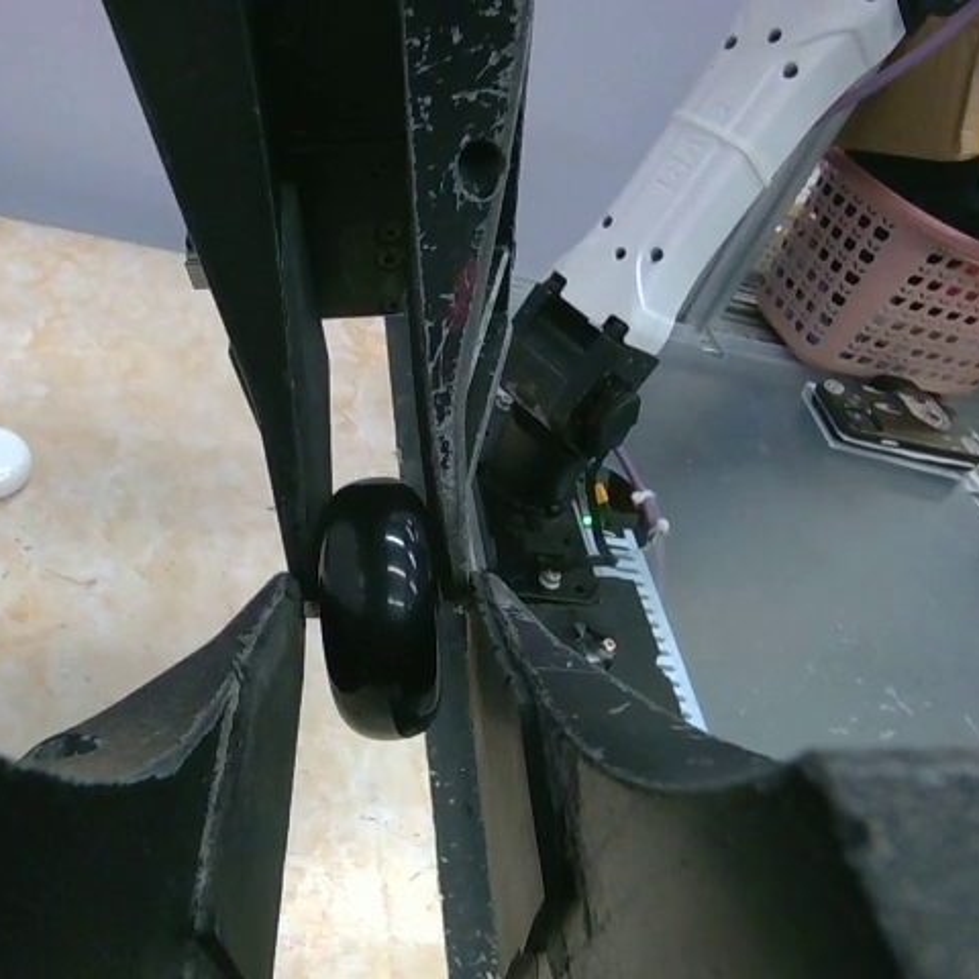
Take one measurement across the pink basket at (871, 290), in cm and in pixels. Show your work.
Real size ≈ 16.7 cm
Edges: (853, 375), (941, 223)
Apparent size = √((941 - 853)² + (375 - 223)²) = 176 px
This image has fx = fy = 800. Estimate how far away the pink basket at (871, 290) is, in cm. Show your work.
Depth = focal length × real size / apparent size = 800 × 16.7 / 176 = 75.9 cm
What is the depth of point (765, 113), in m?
0.388
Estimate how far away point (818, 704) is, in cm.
49.0
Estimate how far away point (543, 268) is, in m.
0.786
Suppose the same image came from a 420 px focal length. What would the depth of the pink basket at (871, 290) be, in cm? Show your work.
Depth = focal length × real size / apparent size = 420 × 16.7 / 176 = 39.9 cm
